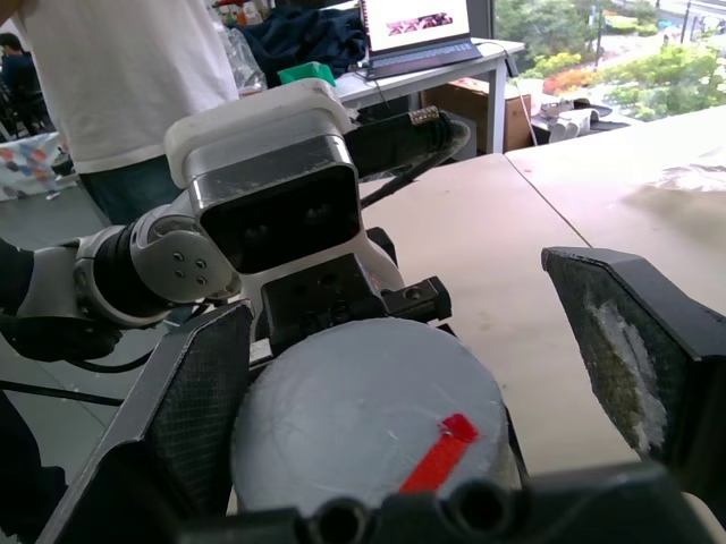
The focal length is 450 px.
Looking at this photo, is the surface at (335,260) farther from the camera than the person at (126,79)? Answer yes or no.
no

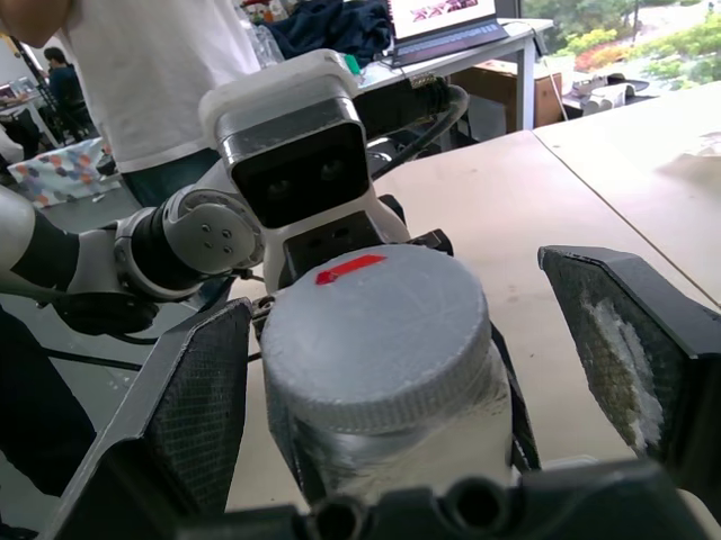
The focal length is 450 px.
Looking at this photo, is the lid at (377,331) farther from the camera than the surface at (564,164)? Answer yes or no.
no

